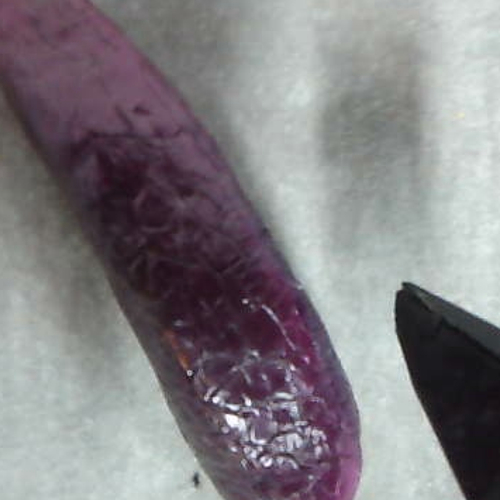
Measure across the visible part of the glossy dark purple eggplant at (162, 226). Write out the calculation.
True size ≈ 3.5 cm
Edge pixels: (102, 259), (238, 185)
Apparent size = √((238 − 102)² + (259 − 185)²) = 155 px
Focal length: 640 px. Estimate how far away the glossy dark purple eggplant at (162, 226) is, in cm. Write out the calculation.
Distance = focal length × true size / apparent size = 640 × 3.5 / 155 = 14.5 cm
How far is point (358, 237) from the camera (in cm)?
18.2
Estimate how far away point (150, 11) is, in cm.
17.2
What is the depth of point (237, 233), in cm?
14.2
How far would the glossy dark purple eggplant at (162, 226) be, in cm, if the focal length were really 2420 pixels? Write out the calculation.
Distance = focal length × true size / apparent size = 2420 × 3.5 / 155 = 54.6 cm
